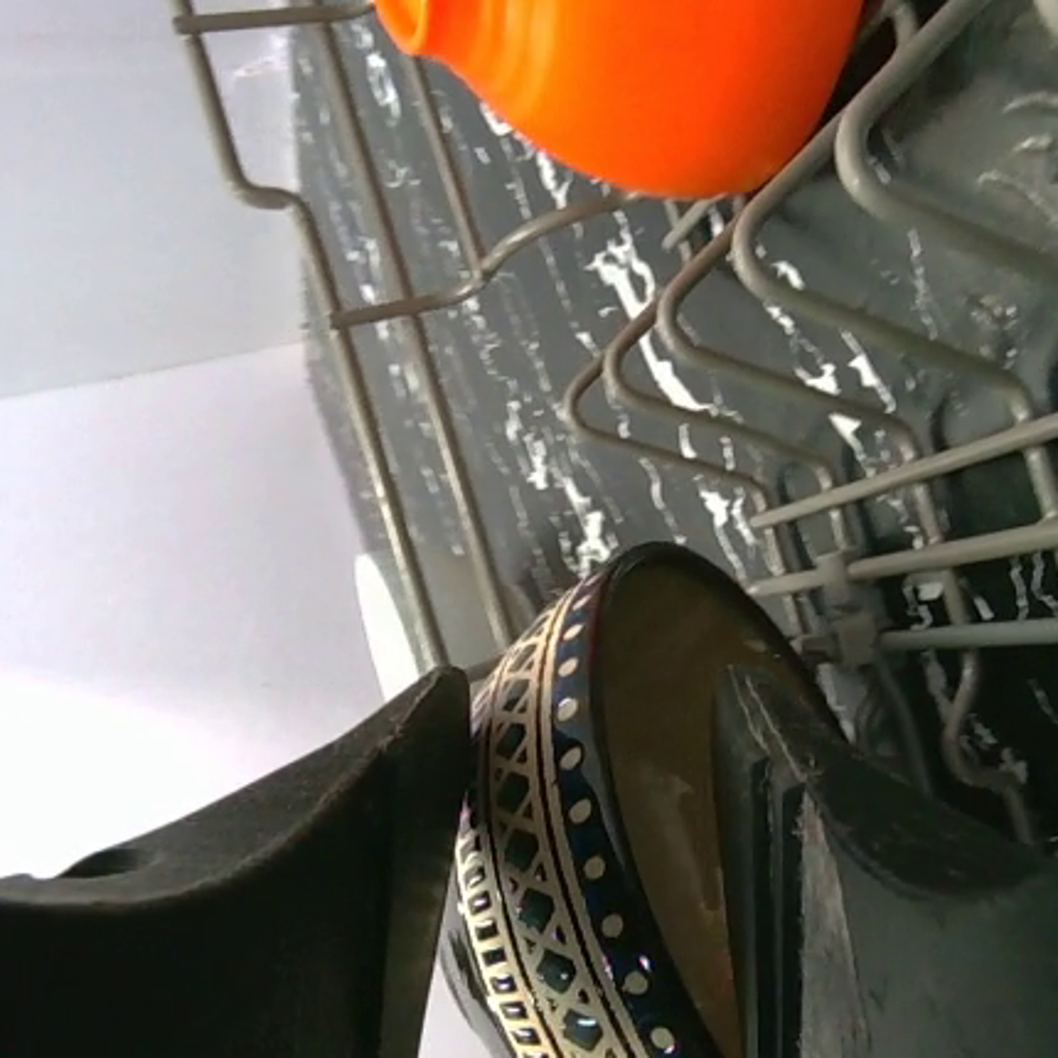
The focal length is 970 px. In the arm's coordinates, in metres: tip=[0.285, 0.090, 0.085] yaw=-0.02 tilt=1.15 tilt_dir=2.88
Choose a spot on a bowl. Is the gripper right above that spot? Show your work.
Bowl: at (586, 958)
Where the gripper would land: (630, 672)
Offset right in the image ≈ 0.040 m (measured in the arm's xy plane; from this camera angle, the point appears left of the landing spot)
Offset up in the image ≈ -0.002 m
Image right, in the arm's axes = (cos(yaw), sin(yaw)) = (cos(-0.02), sin(-0.02)) = (1.000, -0.020)
Image up, in the arm's axes = (-sin(yaw), cos(yaw)) = (0.020, 1.000)
Move = offset right × image right + offset up × image up = 0.040 × (1.000, -0.020) + (-0.002) × (0.020, 1.000) = (0.040, -0.003) m
Goal = tip + move = (0.285, 0.090) + (0.040, -0.003) = (0.325, 0.087) m
Distance to move = √(0.040² + (-0.003)²) = 0.040 m
Lined up (within 0.02 m)? 0.040 ≥ 0.02, so no
